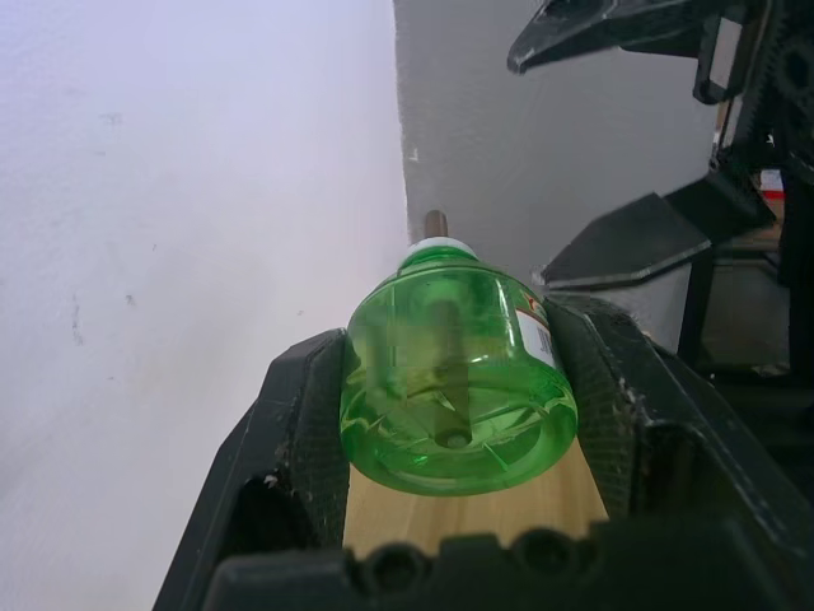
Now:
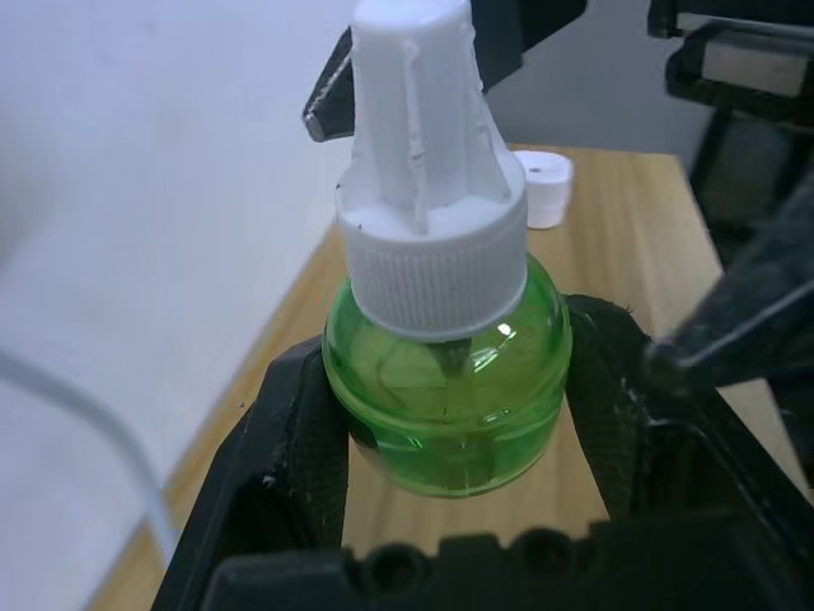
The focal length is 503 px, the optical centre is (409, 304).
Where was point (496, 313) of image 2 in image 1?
moved
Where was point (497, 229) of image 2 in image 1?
moved
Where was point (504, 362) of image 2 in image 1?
moved
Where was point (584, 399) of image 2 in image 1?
on the gripper
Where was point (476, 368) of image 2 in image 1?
moved
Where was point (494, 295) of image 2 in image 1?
moved
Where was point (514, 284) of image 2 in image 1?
moved
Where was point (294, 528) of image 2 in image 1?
on the gripper
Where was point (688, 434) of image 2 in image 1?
on the gripper
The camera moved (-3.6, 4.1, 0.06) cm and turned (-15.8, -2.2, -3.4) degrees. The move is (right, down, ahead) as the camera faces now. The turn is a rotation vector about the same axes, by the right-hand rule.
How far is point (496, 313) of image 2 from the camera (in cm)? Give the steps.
In image 1: it moved, so can't triangulate
Depth by eye ≈ 6.9 cm
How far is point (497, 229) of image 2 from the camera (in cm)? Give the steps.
In image 1: it moved, so can't triangulate
Depth by eye ≈ 6.2 cm
